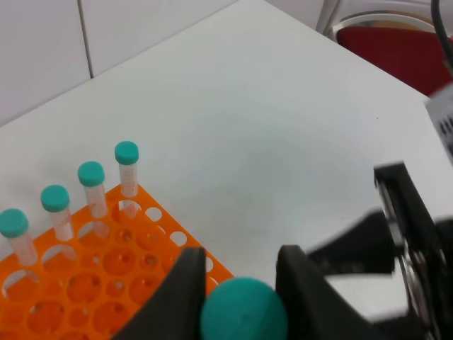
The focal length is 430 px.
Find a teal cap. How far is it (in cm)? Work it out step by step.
Position in the image: (13, 219)
Edge pixels: (14, 208), (14, 237)
Span in pixels = 237 - 208 = 29 px
Real span: about 2.2 cm
Distance = focal length * real span / span in pixels = 430 * 2.2 / 29 = 32.6 cm
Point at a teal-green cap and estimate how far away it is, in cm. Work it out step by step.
Position in the image: (126, 150)
Edge pixels: (115, 153), (138, 153)
Span in pixels = 138 - 115 = 23 px
Real span: about 1.9 cm
Distance = focal length * real span / span in pixels = 430 * 1.9 / 23 = 35.5 cm
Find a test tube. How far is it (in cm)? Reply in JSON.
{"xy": [54, 196], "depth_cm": 33.5}
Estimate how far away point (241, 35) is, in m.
0.67
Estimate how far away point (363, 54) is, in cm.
100.6
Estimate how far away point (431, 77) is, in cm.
99.8
